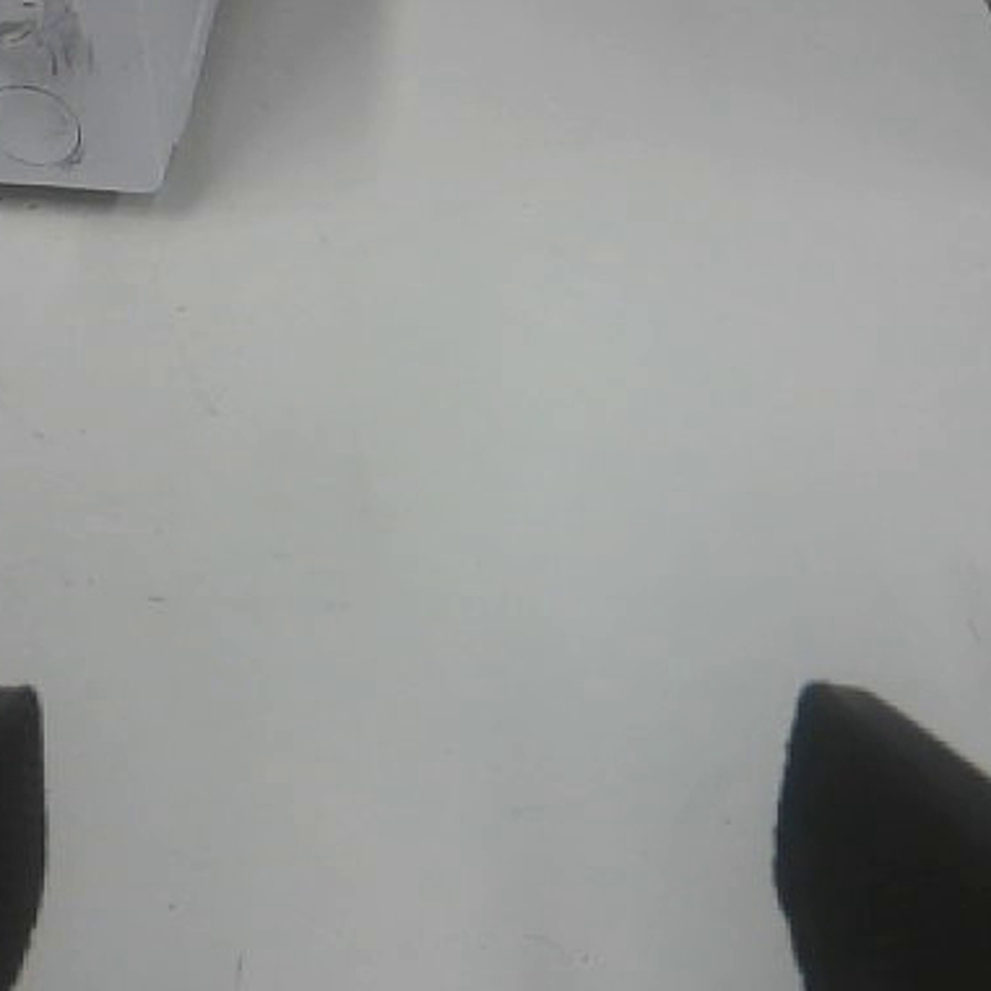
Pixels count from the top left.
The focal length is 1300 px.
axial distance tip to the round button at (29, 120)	40.4 cm.
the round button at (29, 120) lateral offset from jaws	13.8 cm left.
